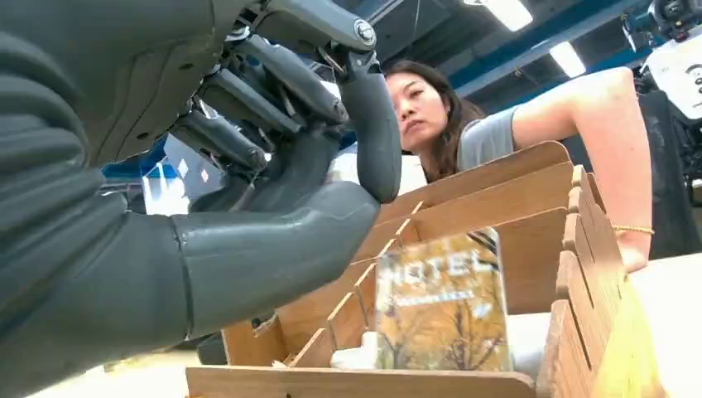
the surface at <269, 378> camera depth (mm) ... 149
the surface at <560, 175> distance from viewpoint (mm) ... 199
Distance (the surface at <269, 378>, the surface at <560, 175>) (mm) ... 181
